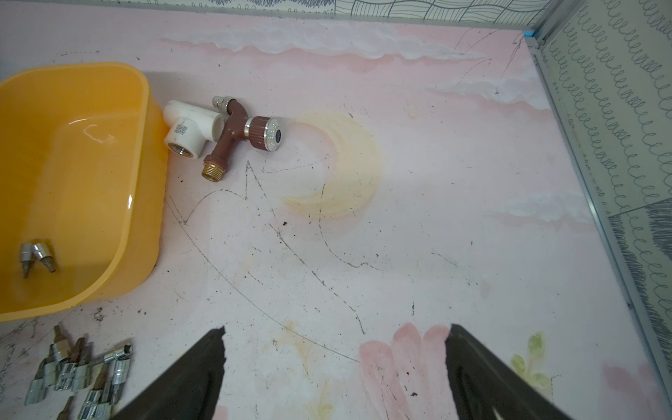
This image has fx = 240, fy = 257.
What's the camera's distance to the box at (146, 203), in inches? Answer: I'd estimate 9.1 in.
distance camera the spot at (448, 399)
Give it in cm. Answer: 22.7 cm from the camera.
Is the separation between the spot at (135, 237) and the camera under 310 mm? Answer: Yep.
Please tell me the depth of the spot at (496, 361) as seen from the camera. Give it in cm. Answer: Roughly 7.3 cm from the viewpoint.
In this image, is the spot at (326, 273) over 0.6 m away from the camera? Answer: Nope.
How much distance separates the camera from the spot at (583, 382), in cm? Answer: It's 23.8 cm away.
